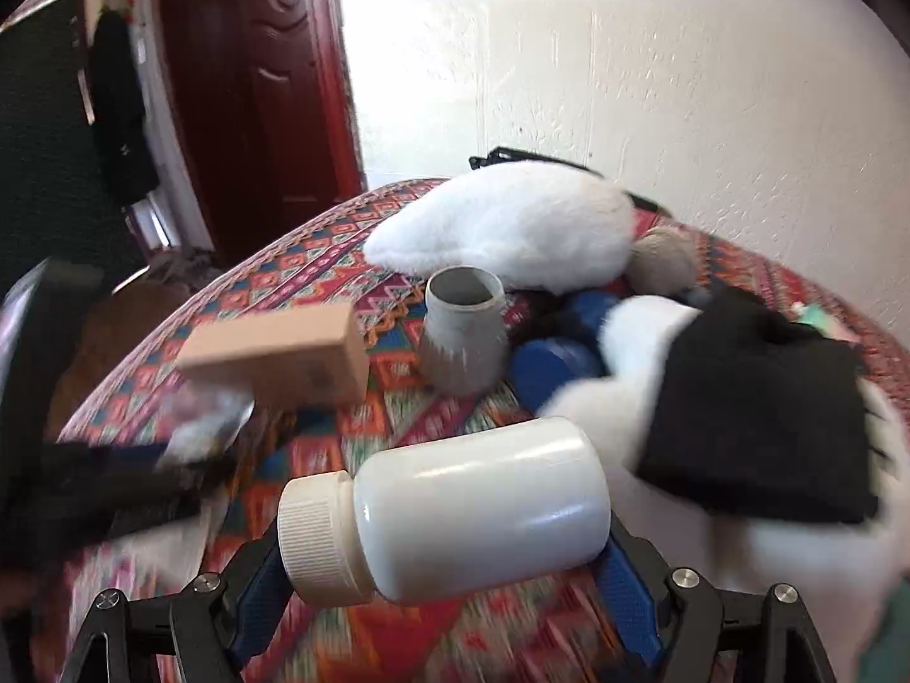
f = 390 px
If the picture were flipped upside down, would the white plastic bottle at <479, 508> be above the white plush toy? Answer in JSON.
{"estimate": "yes"}
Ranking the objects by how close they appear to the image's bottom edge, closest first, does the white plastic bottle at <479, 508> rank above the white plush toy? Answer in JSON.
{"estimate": "yes"}
